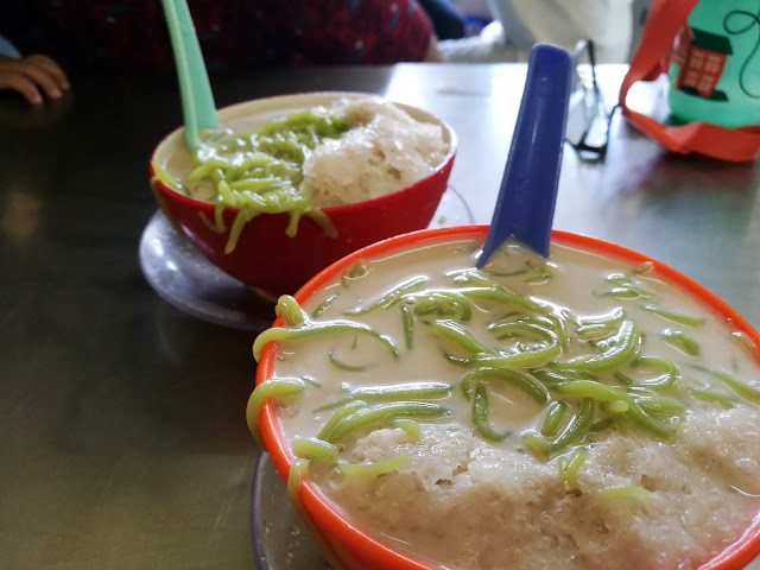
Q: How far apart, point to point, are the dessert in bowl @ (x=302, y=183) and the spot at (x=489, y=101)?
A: 264 millimetres.
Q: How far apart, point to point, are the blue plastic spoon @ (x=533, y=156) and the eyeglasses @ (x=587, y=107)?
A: 269 millimetres.
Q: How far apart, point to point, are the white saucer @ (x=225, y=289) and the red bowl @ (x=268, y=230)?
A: 63 millimetres.
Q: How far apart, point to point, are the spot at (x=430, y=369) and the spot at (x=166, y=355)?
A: 153 millimetres.
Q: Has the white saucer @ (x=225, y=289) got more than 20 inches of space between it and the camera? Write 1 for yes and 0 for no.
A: 0
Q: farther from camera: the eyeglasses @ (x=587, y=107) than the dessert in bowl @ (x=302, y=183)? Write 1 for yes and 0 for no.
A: 1
